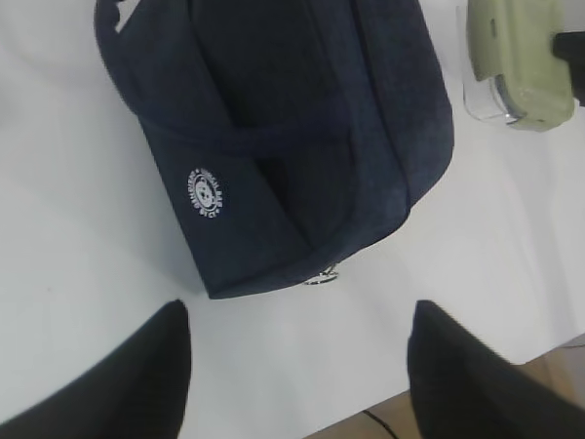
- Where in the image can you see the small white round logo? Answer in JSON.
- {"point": [207, 192]}
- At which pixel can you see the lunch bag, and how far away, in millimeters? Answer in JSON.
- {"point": [273, 137], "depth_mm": 160}
